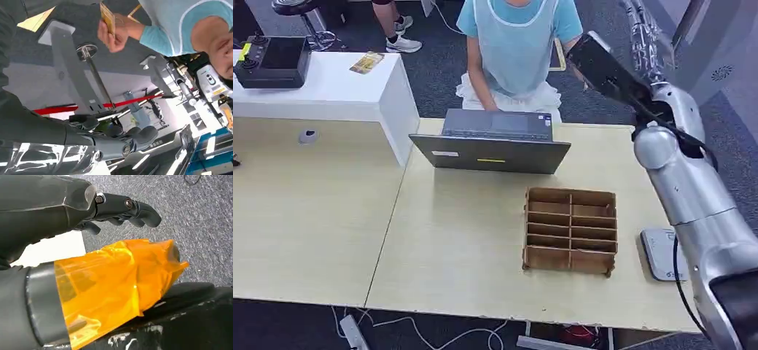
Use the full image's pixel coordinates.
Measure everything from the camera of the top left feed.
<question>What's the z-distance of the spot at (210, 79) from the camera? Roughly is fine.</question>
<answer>167 cm</answer>
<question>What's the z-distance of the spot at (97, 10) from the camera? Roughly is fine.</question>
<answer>156 cm</answer>
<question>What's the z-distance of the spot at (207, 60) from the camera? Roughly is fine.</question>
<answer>169 cm</answer>
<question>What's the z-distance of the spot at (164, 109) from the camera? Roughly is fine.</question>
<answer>695 cm</answer>
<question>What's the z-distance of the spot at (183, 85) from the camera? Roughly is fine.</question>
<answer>183 cm</answer>
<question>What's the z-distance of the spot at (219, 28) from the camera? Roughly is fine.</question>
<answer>59 cm</answer>
